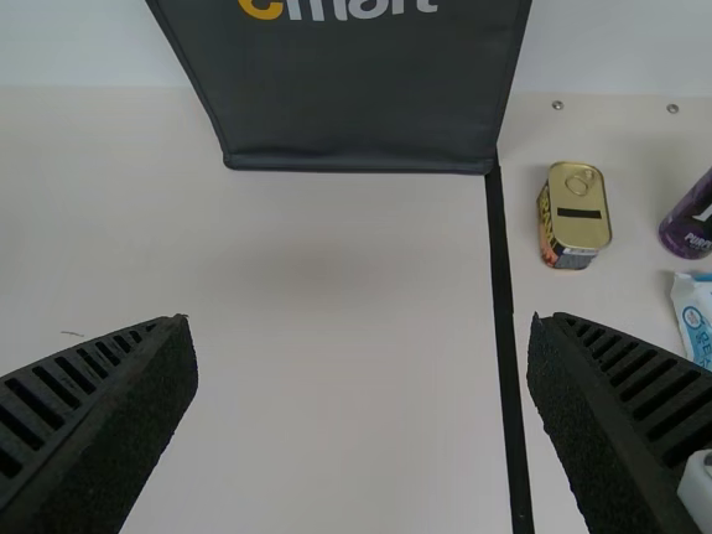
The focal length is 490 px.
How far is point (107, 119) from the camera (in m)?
0.564
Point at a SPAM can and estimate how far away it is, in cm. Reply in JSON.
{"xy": [571, 203], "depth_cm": 47.1}
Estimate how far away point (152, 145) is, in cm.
54.8
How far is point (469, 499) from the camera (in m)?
0.400
